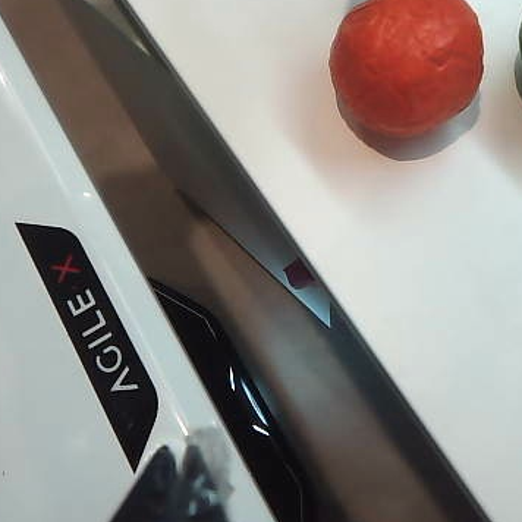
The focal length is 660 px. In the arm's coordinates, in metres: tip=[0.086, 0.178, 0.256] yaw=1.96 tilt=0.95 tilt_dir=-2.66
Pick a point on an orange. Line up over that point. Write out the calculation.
Orange: pixel (408, 59)
Going straight down, the gripper lands at: (319, 480)
Error right in the image ~ 0.059 m
Error up in the image ~ 0.171 m
Image right, in the arm's axes = (cos(yaw), sin(yaw)) = (cos(1.96), sin(1.96)) = (-0.379, 0.925)
Image up, in the arm's axes = (-sin(yaw), cos(yaw)) = (-0.925, -0.379)
Move = error right * image right + error up * image up = 0.059 * (-0.379, 0.925) + 0.171 * (-0.925, -0.379) = (-0.181, -0.010) m
New position = tip + move = (0.086, 0.178) + (-0.181, -0.010) = (-0.095, 0.168) m
Length of the move = sqrt((-0.181)**2 + (-0.010)**2) = 0.181 m
Lined up before the move (within 0.02 m)? 0.181 >= 0.02, so no
